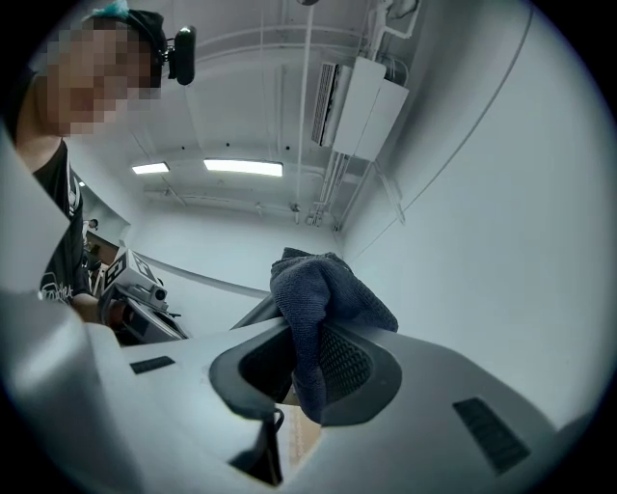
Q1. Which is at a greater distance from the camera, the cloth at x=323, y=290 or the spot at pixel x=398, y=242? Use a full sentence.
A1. Given the cloth at x=323, y=290 and the spot at pixel x=398, y=242, the farther one from the lens is the spot at pixel x=398, y=242.

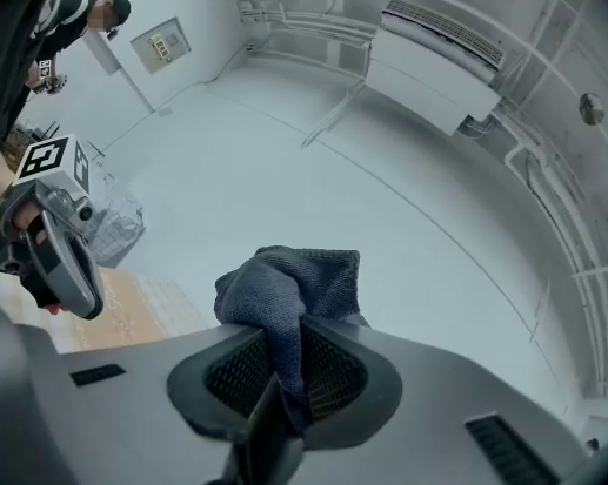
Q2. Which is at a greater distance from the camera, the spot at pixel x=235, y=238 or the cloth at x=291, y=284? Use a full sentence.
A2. Given the spot at pixel x=235, y=238 and the cloth at x=291, y=284, the farther one from the lens is the spot at pixel x=235, y=238.

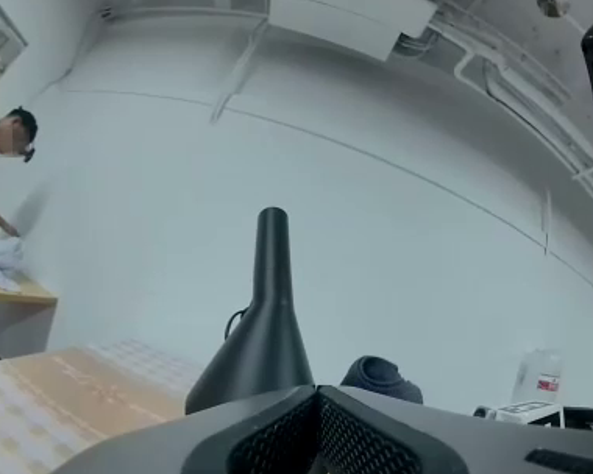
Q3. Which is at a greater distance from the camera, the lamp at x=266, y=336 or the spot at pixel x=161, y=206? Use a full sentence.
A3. Given the lamp at x=266, y=336 and the spot at pixel x=161, y=206, the farther one from the lens is the spot at pixel x=161, y=206.

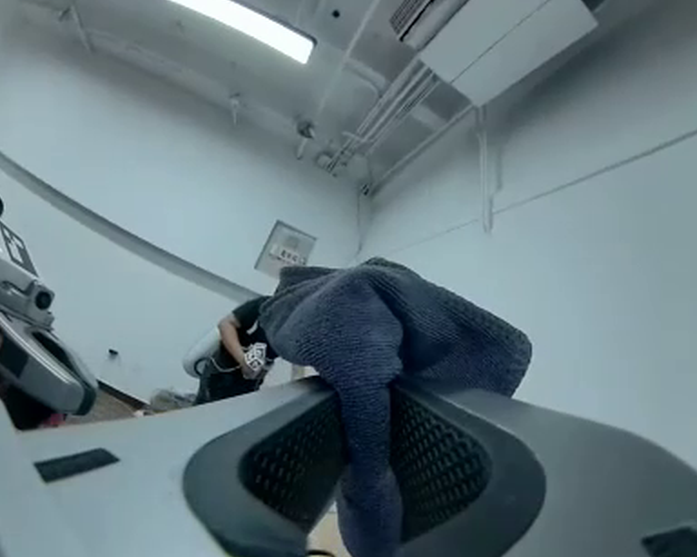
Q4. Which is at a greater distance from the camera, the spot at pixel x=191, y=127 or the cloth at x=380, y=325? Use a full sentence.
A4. Given the spot at pixel x=191, y=127 and the cloth at x=380, y=325, the farther one from the lens is the spot at pixel x=191, y=127.

